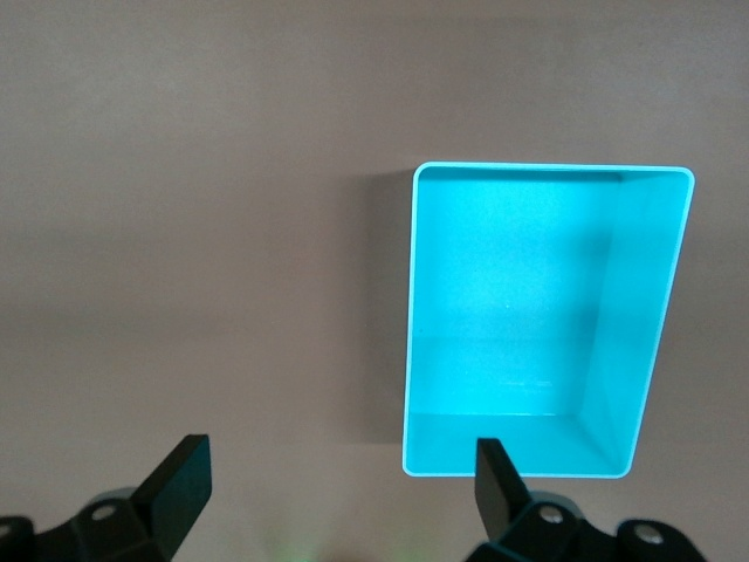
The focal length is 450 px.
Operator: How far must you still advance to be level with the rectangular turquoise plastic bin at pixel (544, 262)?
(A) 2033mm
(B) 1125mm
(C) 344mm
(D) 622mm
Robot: C
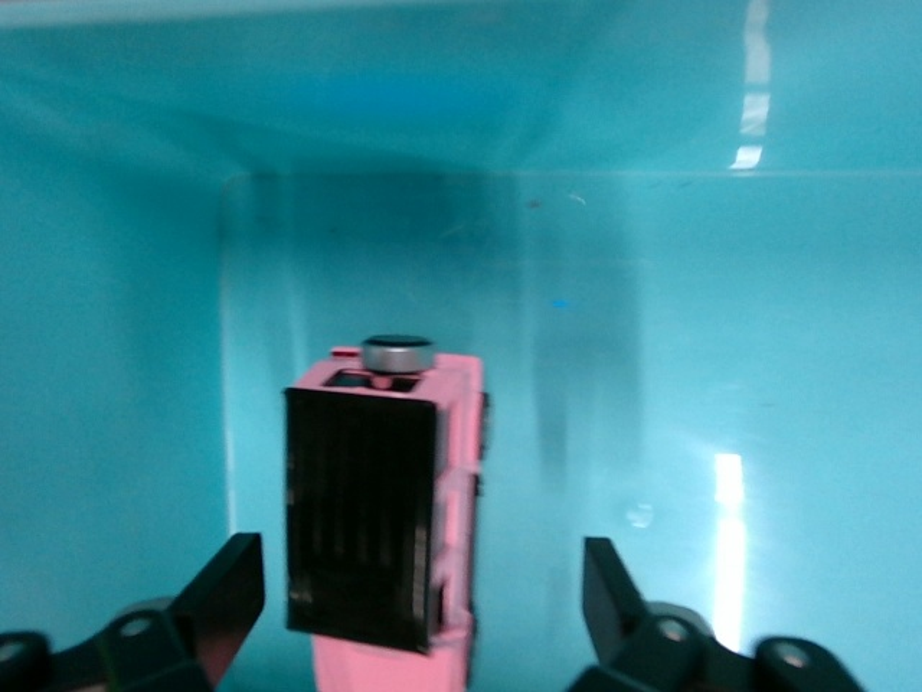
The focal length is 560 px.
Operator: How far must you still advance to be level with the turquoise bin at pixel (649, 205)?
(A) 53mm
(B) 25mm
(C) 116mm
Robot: B
